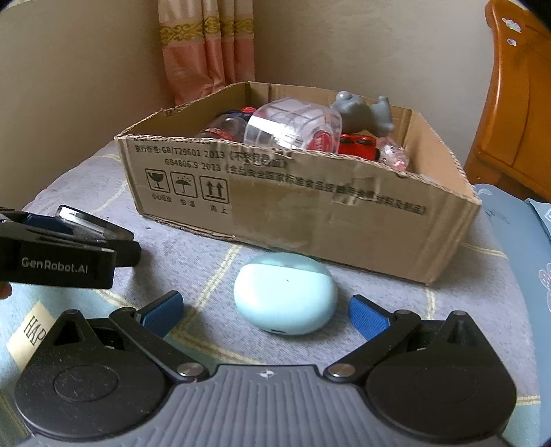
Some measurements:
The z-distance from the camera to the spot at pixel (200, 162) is 14.7 cm.
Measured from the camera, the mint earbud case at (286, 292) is 13.3 cm away.
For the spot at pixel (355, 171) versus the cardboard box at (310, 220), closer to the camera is the spot at pixel (355, 171).
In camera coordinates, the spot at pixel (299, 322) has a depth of 12.5 cm.
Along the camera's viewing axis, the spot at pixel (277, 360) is 12.5 cm out.
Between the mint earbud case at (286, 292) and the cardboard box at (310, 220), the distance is 4.6 cm.
